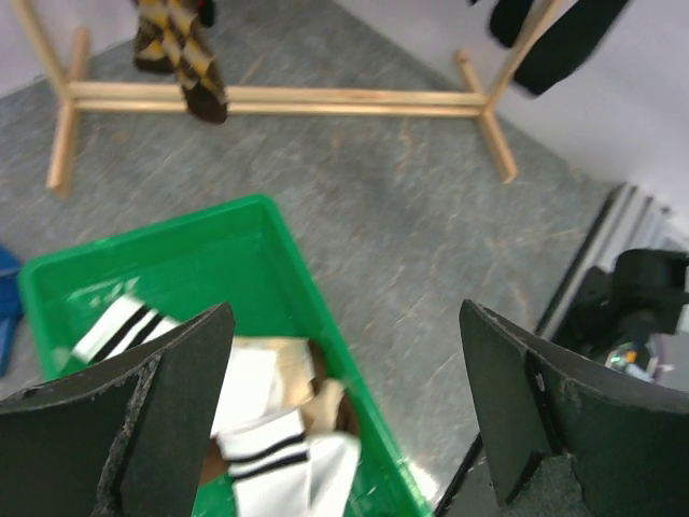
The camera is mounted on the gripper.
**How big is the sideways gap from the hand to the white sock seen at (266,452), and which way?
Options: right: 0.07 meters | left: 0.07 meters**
left: 0.07 meters

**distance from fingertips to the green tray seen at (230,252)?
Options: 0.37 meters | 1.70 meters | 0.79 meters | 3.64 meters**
0.37 meters

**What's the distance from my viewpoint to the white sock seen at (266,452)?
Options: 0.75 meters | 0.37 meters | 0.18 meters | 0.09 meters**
0.37 meters

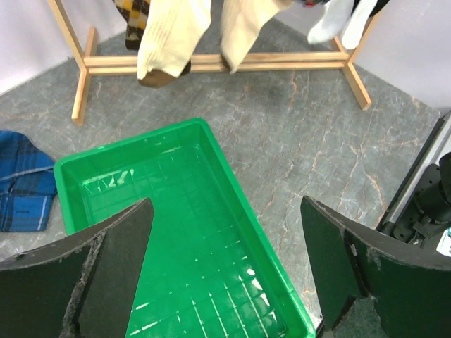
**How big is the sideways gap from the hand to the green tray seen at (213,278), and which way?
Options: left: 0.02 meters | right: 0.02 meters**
left: 0.02 meters

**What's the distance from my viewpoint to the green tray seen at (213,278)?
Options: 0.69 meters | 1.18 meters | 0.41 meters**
0.41 meters

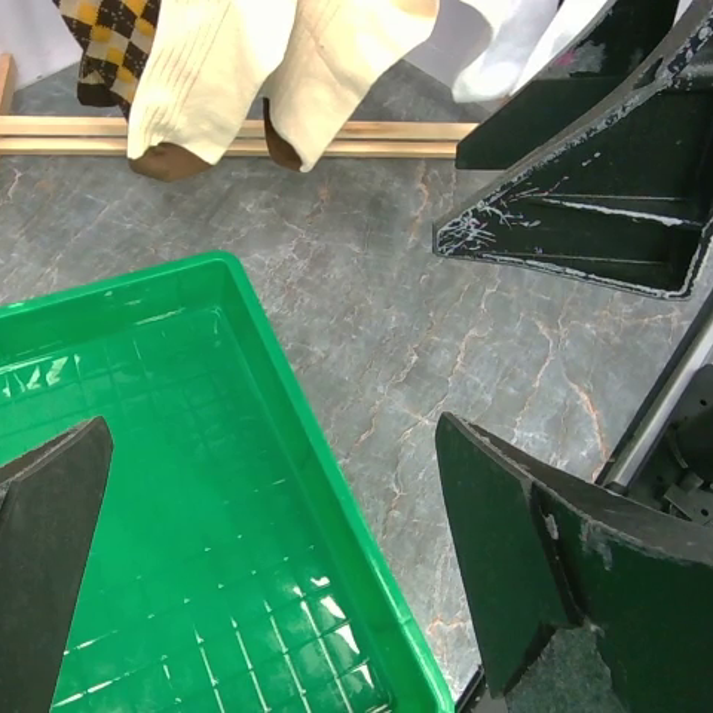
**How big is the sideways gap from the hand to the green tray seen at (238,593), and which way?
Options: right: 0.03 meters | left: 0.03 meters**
left: 0.03 meters

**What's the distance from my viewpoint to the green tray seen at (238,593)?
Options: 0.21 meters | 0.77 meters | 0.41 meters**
0.41 meters

